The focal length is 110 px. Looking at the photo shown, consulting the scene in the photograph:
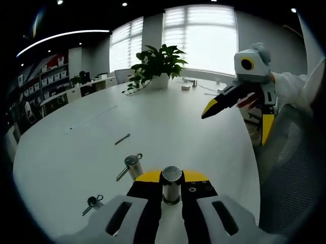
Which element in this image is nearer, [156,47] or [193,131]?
[193,131]

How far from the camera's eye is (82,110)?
1.473 feet

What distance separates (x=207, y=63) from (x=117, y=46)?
3126mm

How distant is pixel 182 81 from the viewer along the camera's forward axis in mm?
1234

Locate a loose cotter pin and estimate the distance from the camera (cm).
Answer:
(122, 138), 25.9 cm

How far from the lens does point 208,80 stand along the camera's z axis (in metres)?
2.012

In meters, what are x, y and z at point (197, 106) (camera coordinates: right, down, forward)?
(0.128, -0.078, 0.479)

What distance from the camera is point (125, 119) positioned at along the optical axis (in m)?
0.355

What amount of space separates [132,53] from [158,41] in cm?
101.4

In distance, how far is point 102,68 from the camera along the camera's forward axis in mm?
3442

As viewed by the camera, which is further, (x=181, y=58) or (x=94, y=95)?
(x=181, y=58)

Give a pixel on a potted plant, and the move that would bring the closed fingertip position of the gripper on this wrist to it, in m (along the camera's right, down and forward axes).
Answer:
[158, 63], offset (-0.080, -0.481, 0.546)

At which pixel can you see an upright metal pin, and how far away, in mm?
[172, 185], 94 mm

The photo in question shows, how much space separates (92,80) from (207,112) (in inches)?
147.96

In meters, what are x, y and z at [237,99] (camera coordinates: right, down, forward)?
(0.149, -0.054, 0.198)

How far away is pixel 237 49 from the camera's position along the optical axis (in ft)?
4.729

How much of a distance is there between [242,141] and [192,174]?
0.252m

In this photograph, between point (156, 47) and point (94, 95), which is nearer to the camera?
point (94, 95)

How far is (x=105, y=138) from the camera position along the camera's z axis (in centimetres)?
25.8

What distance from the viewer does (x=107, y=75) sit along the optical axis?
128.12 inches
